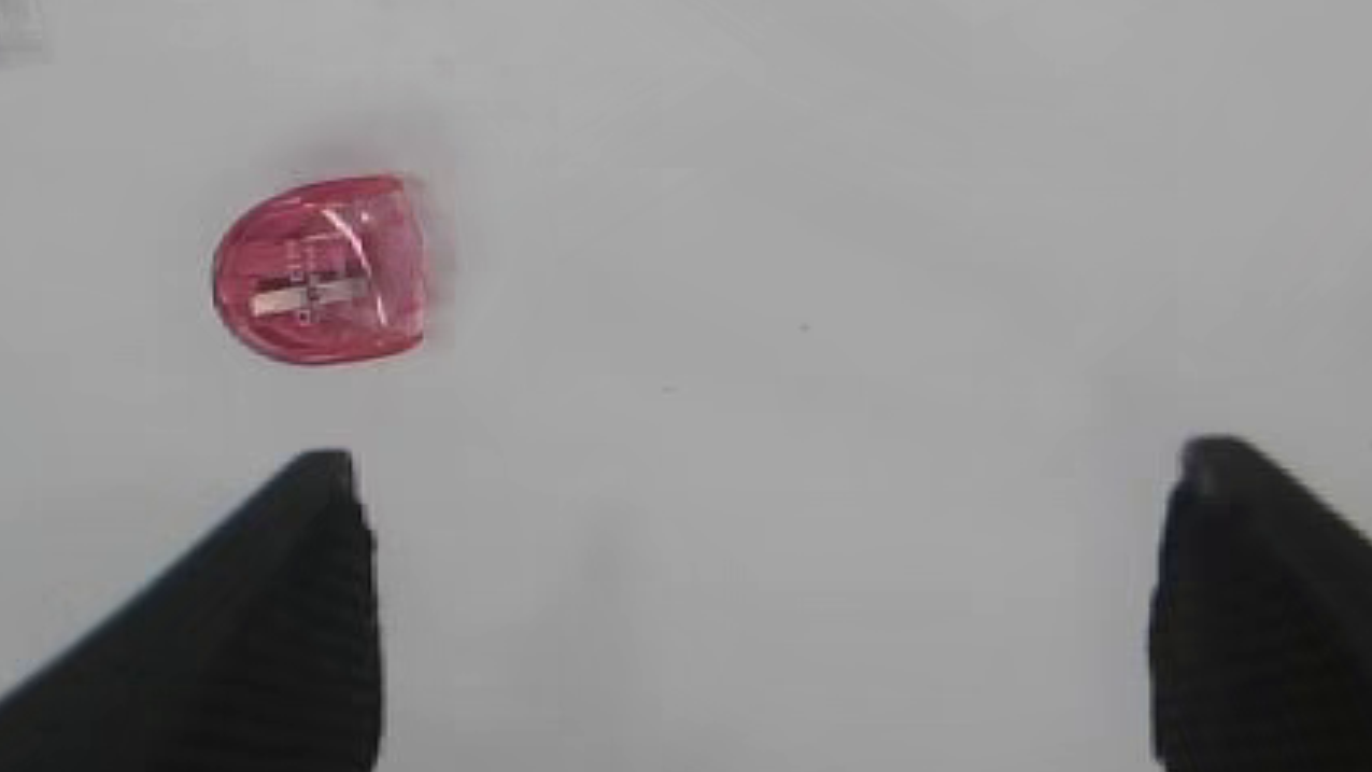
Prompt: Let me know whether the pink sharpener exceeds 3 centimetres in width. Yes or no?
Response: yes

